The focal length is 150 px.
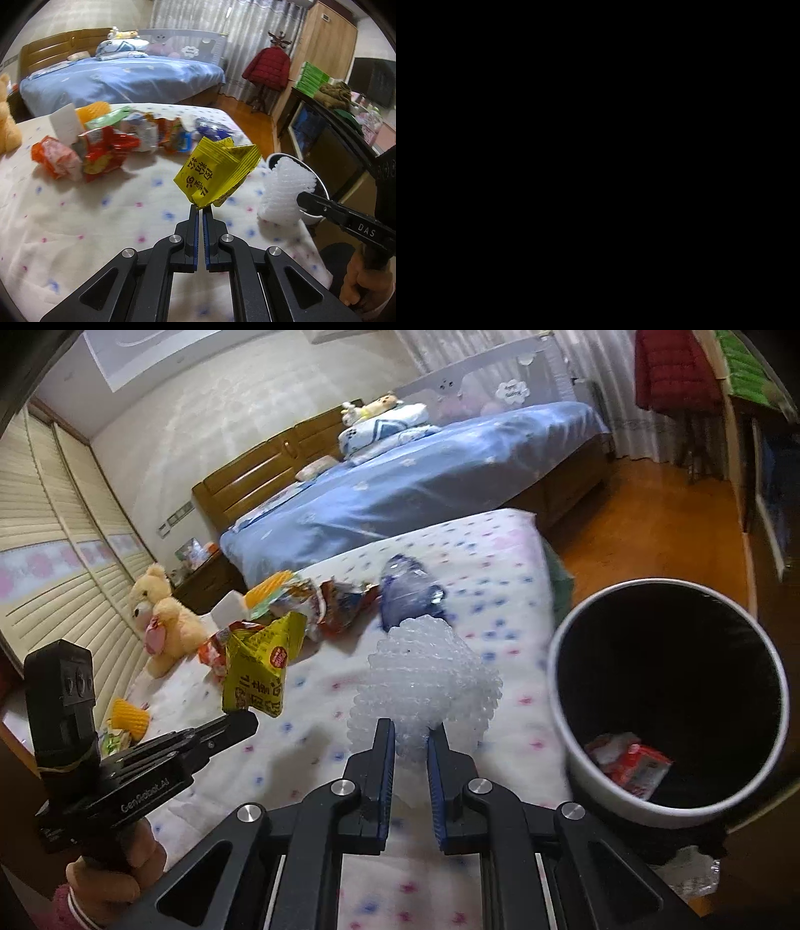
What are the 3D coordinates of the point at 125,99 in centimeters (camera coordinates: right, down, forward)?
(-28.1, -26.5, 47.9)

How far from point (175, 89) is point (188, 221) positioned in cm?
87.0

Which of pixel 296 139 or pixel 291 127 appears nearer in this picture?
pixel 296 139

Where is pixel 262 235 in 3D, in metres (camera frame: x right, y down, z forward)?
(0.077, 0.081, 0.168)

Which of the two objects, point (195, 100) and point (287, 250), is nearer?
point (287, 250)

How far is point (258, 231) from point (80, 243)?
0.680 ft

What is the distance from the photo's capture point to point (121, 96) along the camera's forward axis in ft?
1.501

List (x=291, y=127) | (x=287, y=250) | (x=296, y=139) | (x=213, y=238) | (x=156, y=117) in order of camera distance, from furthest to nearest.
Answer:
(x=291, y=127), (x=296, y=139), (x=156, y=117), (x=287, y=250), (x=213, y=238)

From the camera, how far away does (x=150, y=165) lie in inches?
8.31

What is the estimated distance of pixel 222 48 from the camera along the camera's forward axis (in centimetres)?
142.5

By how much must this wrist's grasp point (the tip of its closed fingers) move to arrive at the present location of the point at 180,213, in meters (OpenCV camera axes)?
(-0.023, 0.015, 0.039)

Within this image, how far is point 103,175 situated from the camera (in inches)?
6.96

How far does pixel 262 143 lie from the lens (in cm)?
142.7

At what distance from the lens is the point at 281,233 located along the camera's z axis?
0.174 meters

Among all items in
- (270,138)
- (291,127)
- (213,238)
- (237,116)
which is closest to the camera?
(213,238)

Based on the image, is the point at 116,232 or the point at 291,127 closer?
the point at 116,232

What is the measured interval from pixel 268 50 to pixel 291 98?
102.3 cm

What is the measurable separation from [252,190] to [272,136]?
165.1cm

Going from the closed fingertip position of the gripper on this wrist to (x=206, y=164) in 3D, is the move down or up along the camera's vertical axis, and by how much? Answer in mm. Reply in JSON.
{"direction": "up", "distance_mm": 39}

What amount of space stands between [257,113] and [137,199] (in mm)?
2303

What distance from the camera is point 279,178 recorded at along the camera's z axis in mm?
161

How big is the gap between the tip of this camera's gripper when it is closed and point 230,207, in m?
0.073

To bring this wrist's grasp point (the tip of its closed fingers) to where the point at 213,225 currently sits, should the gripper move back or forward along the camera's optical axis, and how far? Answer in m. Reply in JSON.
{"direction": "back", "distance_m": 0.038}

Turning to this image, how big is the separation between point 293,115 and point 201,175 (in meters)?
1.344

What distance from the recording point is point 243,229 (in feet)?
0.557

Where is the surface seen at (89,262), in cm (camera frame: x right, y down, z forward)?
(-10.9, 9.1, 9.9)

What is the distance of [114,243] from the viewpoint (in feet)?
0.405
